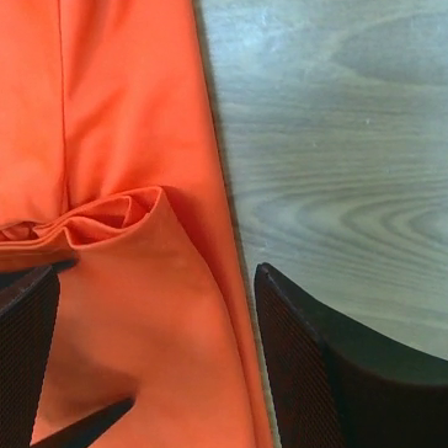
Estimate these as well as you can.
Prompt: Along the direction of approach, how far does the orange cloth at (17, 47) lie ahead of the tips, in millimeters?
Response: 149 millimeters

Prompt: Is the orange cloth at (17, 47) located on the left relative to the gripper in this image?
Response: Yep

